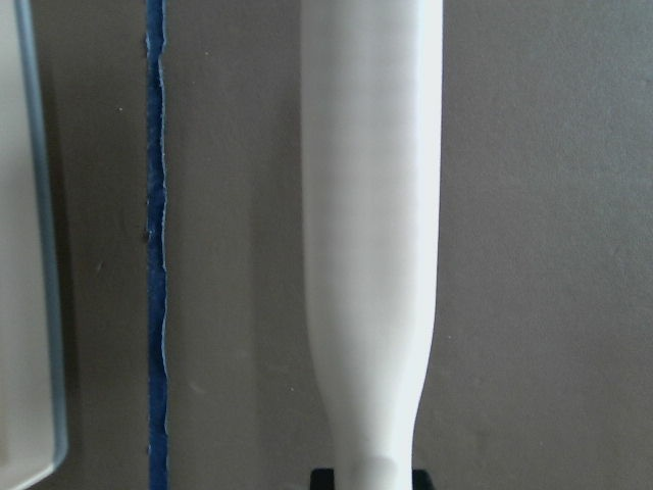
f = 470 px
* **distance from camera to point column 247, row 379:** 240 millimeters
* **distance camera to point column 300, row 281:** 236 millimeters
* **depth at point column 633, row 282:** 232 millimeters
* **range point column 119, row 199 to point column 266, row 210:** 73 millimeters
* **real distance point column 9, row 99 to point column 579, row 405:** 321 millimeters
